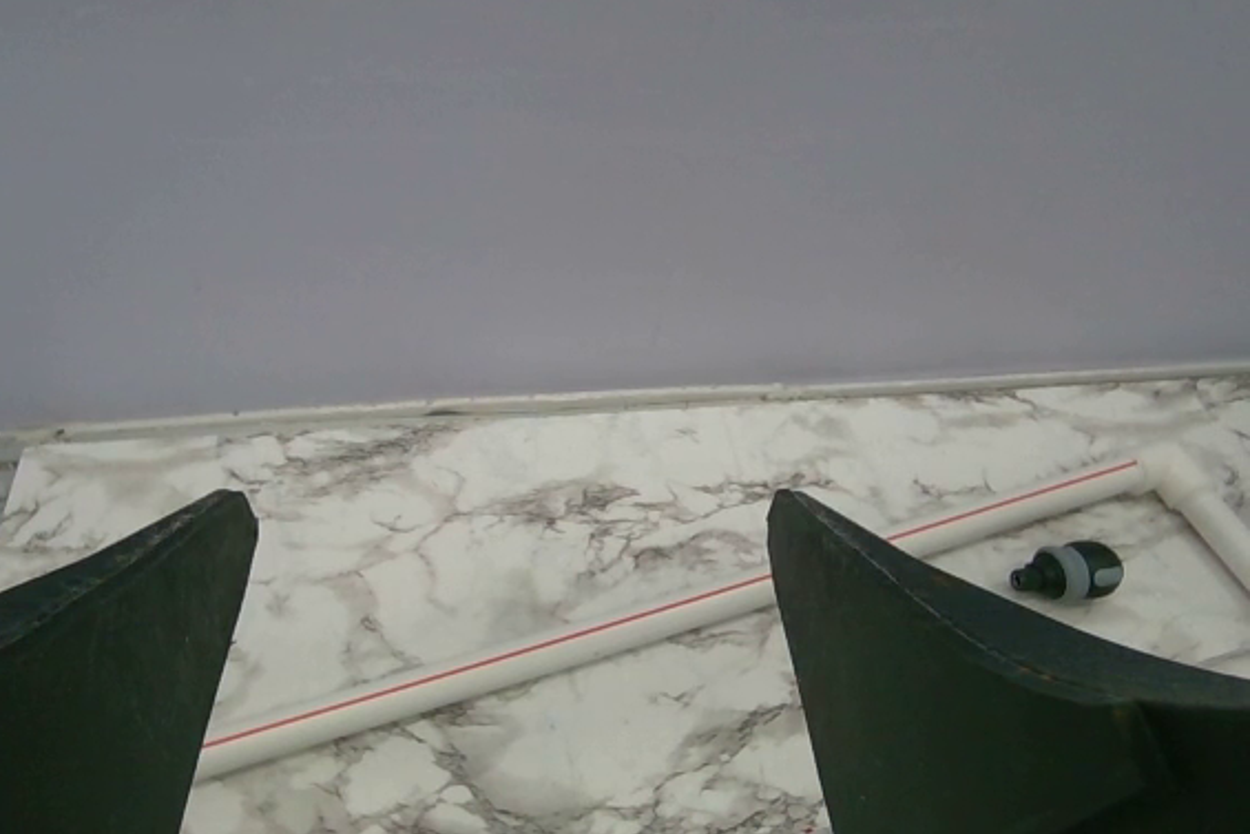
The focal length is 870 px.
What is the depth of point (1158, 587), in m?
0.58
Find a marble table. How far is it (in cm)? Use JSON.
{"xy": [609, 746], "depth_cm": 50.7}
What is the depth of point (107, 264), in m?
0.53
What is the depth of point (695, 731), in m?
0.51
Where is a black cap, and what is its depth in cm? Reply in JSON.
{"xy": [1067, 569], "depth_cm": 55.0}
